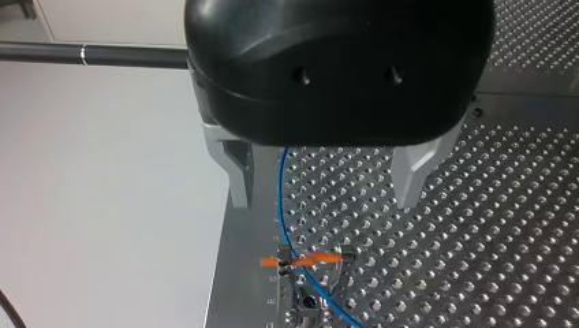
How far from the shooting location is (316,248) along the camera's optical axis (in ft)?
1.213

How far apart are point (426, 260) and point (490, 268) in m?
0.055

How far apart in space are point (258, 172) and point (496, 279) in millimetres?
239

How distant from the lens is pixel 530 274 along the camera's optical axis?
35.8 centimetres

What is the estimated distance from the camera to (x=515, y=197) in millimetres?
417

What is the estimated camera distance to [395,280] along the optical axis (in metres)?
0.350

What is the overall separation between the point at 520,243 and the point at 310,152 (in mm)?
220

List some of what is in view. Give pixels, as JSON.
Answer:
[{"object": "clip", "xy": [301, 261]}]

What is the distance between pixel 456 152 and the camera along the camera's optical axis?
18.11 inches

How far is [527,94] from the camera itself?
1.764 feet

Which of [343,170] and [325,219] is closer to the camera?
[325,219]

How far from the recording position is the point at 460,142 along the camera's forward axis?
1.552 feet

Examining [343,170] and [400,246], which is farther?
[343,170]

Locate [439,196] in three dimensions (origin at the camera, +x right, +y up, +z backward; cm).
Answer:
(14.6, -1.9, -41.8)

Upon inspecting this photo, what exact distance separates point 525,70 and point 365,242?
387mm

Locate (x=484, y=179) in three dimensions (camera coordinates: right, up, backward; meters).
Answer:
(0.197, -0.003, -0.432)

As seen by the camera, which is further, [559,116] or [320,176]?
[559,116]

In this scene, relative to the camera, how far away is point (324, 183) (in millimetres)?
420
